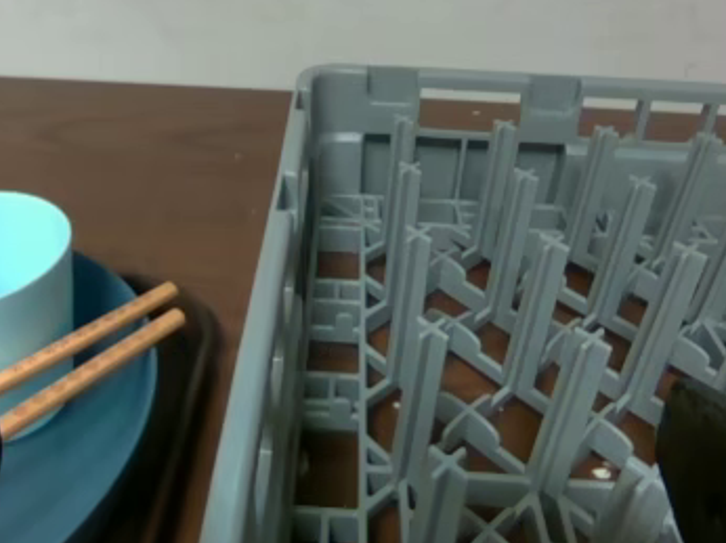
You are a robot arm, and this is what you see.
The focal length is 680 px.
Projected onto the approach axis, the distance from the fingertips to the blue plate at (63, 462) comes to 5.1 inches.
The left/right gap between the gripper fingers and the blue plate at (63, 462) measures 4.0 inches left.
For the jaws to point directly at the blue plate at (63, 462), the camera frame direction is down.
